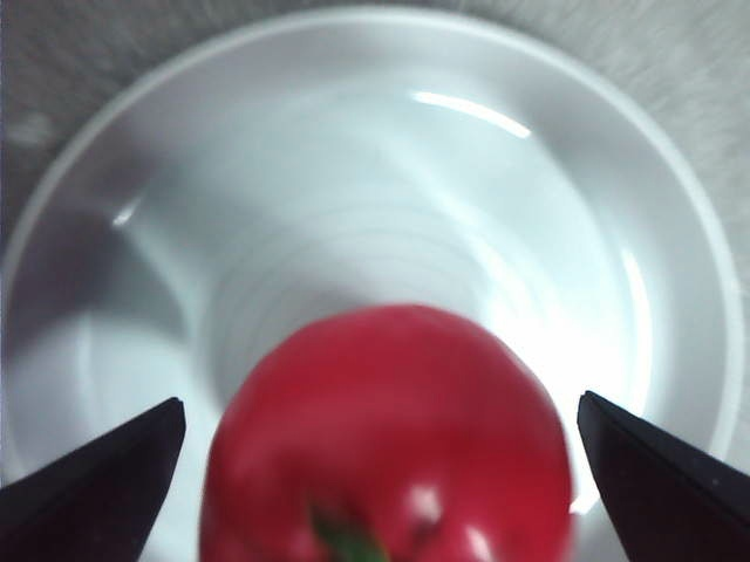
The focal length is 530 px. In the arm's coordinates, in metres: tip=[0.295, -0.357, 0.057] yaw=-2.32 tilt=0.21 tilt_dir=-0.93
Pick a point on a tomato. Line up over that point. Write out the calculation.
Tomato: at (387, 439)
Where the gripper would land: (387, 409)
Gap right in the image: about 0.000 m
Gap up in the image: about 0.008 m, ignoring height (the point only appears below the landing spot because of the viewpoint)
Image right, in the arm's axes = (cos(yaw), sin(yaw)) = (cos(-2.32), sin(-2.32)) = (-0.681, -0.732)
Image up, in the arm's axes = (-sin(yaw), cos(yaw)) = (0.732, -0.681)
Move = gap right * image right + gap up * image up = 0.000 * (-0.681, -0.732) + 0.008 * (0.732, -0.681) = (0.006, -0.005) m
Target = tip + move = (0.295, -0.357) + (0.006, -0.005) = (0.301, -0.362) m
Distance to move = sqrt(0.006^2 + (-0.005)^2) = 0.008 m
Already lined up (within 0.02 m)? 0.008 < 0.02, so yes
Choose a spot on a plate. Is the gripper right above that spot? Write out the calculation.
Plate: at (656, 199)
Where the gripper would land: (387, 409)
Gap right in the image: about 0.068 m
Gap up in the image: about 0.047 m
Image right, in the arm's axes = (cos(yaw), sin(yaw)) = (cos(-2.32), sin(-2.32)) = (-0.681, -0.732)
Image up, in the arm's axes = (-sin(yaw), cos(yaw)) = (0.732, -0.681)
Move = gap right * image right + gap up * image up = 0.068 * (-0.681, -0.732) + 0.047 * (0.732, -0.681) = (-0.012, -0.082) m
Target = tip + move = (0.295, -0.357) + (-0.012, -0.082) = (0.283, -0.439) m
Distance to move = sqrt((-0.012)^2 + (-0.082)^2) = 0.083 m
Lined up (within 0.02 m)? 0.083 >= 0.02, so no
